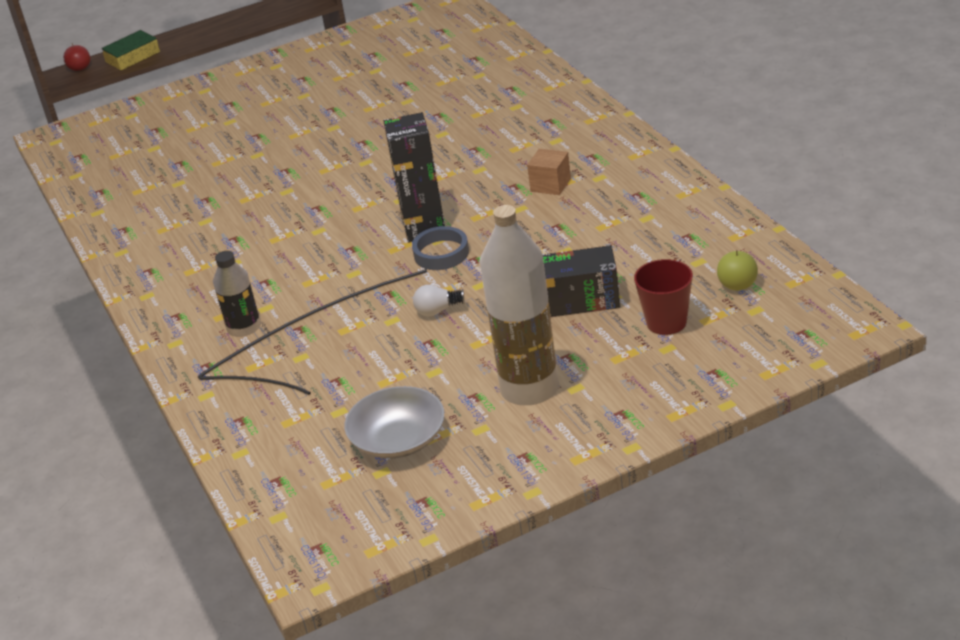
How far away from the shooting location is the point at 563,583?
114.53 inches

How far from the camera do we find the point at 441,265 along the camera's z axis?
101.12 inches

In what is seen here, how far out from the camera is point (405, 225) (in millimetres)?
2628

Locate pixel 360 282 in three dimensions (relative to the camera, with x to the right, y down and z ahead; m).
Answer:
(-0.197, -0.062, 2.576)

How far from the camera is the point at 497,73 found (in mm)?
3085

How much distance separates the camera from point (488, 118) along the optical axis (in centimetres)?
294.9

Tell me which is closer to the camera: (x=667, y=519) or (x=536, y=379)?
(x=536, y=379)

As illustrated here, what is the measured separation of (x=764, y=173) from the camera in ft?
12.85

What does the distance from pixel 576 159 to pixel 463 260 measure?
1.129 ft

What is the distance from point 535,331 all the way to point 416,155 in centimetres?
48.9

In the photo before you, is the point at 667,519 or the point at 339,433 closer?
the point at 339,433

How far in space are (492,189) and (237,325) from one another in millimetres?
541

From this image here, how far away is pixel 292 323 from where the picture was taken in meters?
2.50

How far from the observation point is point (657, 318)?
7.676ft

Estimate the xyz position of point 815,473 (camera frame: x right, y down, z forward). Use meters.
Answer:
(0.655, 0.300, 3.053)

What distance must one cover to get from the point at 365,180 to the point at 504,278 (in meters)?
0.76

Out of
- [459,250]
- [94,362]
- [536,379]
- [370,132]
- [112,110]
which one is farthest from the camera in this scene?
[94,362]
